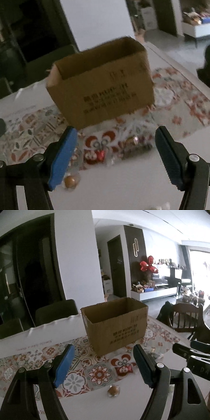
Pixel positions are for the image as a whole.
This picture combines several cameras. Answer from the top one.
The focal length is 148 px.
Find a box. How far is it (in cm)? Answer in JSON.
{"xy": [102, 83], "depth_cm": 30.9}
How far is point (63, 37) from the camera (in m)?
1.453
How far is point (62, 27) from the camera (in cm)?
134.9
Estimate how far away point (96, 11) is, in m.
1.280
